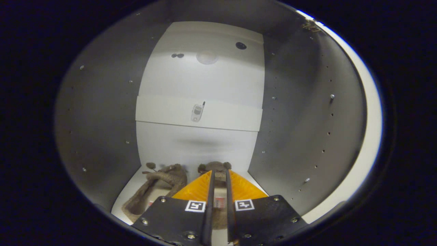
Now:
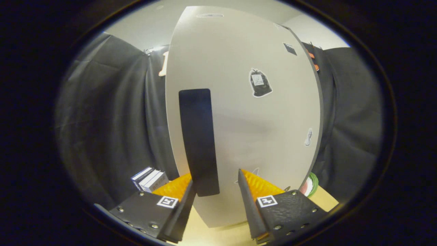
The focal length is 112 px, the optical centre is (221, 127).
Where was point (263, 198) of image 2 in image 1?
on the gripper
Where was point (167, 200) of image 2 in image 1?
on the gripper
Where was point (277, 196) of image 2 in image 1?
on the gripper
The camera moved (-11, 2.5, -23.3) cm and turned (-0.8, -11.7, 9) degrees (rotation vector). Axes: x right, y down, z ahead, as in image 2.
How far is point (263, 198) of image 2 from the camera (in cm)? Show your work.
Same point in image 1: it moves with the camera, so can't triangulate
Depth ≈ 6.8 cm
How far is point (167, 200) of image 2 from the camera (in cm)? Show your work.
Same point in image 1: it moves with the camera, so can't triangulate
Depth ≈ 6.2 cm
